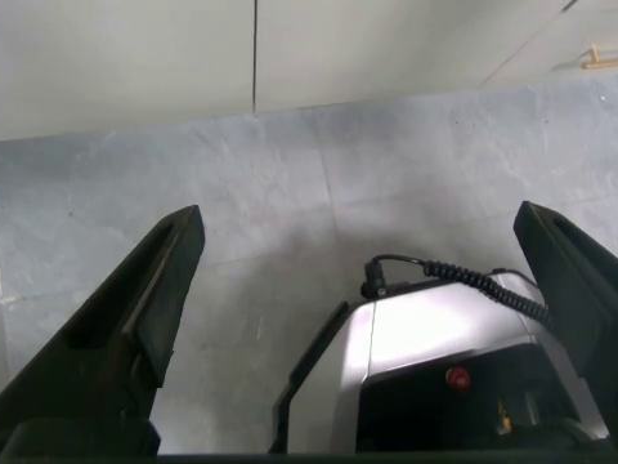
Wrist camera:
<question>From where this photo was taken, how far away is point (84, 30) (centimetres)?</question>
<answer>42.2 cm.</answer>
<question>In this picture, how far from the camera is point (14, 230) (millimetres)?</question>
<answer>706 mm.</answer>
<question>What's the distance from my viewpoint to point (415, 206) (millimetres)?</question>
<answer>815 mm.</answer>
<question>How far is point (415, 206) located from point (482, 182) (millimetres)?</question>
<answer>156 mm.</answer>
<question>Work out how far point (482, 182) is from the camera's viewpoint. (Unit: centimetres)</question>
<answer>83.9 cm.</answer>
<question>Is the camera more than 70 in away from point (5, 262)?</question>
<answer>No.</answer>
